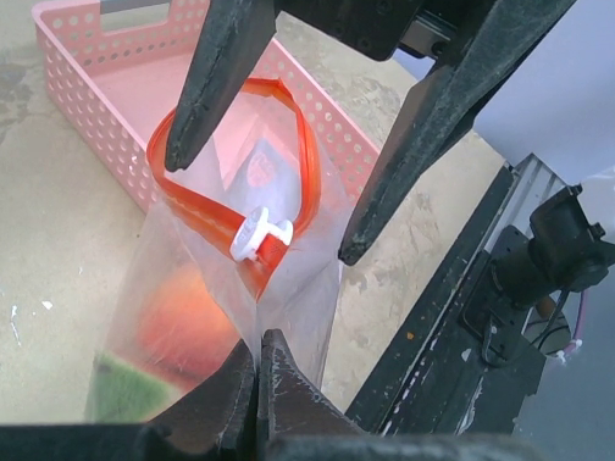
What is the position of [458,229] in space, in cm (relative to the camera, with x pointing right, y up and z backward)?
(18.8, 0.0, -60.2)

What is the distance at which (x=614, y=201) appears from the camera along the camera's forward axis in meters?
0.43

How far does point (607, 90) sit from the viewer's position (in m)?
0.67

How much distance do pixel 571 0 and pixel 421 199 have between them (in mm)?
501

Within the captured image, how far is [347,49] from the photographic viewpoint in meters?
0.71

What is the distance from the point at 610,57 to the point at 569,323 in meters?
0.36

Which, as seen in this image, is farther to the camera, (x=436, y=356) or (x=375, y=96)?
(x=375, y=96)

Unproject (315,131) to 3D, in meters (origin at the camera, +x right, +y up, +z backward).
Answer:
(0.008, 0.104, -0.506)

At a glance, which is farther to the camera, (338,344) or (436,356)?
(436,356)

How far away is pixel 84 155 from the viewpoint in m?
0.42

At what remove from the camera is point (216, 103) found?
0.378ft

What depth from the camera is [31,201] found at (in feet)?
1.23

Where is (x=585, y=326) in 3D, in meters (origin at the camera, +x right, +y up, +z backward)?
(0.346, -0.120, -0.594)

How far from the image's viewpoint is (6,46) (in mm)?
448

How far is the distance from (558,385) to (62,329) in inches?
19.64

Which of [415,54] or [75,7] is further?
[75,7]

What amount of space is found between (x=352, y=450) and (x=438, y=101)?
92 millimetres

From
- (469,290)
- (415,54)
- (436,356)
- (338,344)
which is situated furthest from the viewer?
(469,290)

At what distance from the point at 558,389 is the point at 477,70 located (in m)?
0.51

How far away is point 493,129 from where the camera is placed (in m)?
0.78

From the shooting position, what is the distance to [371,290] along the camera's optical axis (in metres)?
0.48

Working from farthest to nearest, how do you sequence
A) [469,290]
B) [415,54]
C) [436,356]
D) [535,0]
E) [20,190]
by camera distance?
[469,290], [436,356], [20,190], [415,54], [535,0]

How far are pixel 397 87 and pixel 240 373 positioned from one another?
26.50 inches
